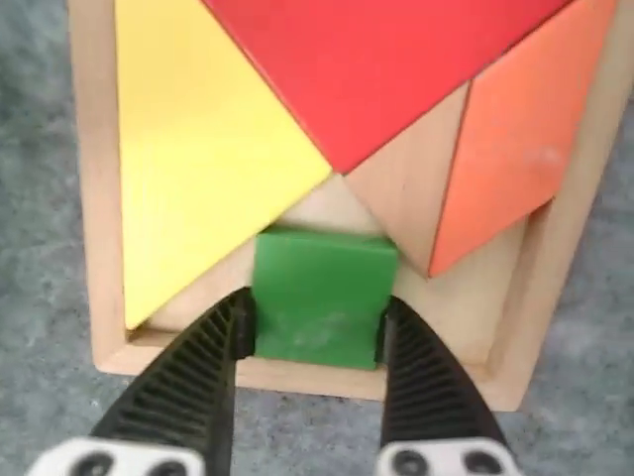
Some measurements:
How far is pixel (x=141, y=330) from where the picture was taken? 5.8 inches
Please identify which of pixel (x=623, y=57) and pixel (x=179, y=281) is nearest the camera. pixel (x=623, y=57)
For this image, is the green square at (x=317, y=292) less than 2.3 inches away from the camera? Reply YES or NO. NO
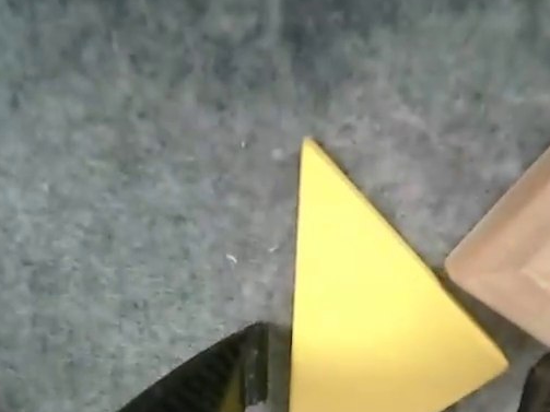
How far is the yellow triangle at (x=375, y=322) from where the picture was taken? 5.1 inches
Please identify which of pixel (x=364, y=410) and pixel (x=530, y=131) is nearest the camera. pixel (x=530, y=131)
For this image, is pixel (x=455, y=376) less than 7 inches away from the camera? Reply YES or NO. YES
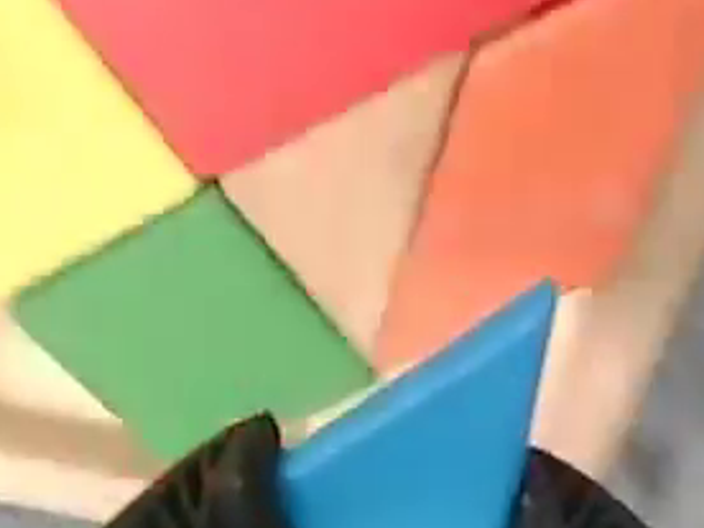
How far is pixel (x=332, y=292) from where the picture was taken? 6.3 inches
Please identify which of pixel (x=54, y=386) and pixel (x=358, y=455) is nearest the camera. pixel (x=358, y=455)
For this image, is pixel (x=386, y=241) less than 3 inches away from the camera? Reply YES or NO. NO
